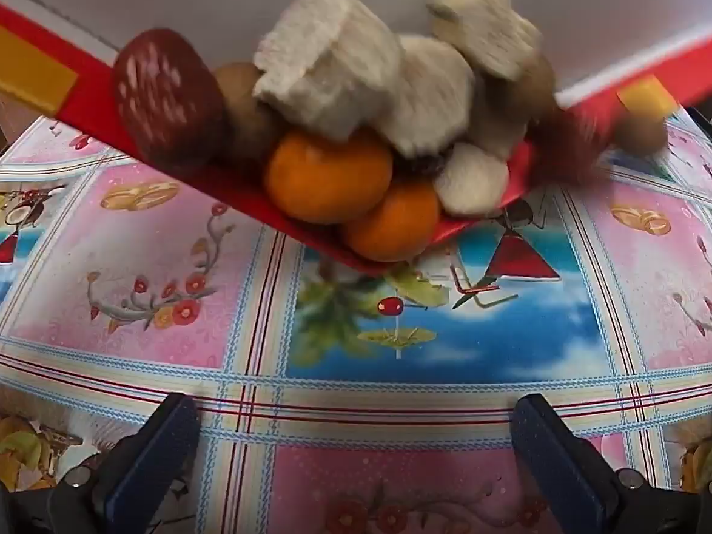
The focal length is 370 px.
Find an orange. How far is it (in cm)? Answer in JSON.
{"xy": [396, 228], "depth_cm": 11.5}
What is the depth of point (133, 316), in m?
0.13
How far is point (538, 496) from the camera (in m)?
0.09
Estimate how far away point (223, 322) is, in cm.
13.0
